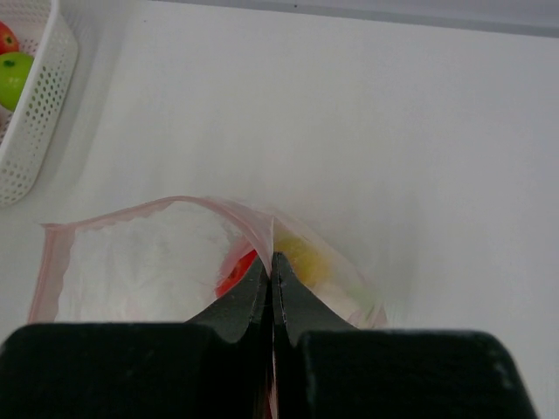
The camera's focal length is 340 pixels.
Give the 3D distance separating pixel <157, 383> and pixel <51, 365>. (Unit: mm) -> 10 mm
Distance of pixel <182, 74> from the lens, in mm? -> 518 mm
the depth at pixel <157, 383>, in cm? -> 3.0 cm
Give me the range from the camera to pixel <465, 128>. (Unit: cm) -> 45.6 cm
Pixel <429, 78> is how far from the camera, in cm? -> 48.2 cm
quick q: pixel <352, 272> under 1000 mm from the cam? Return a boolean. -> true
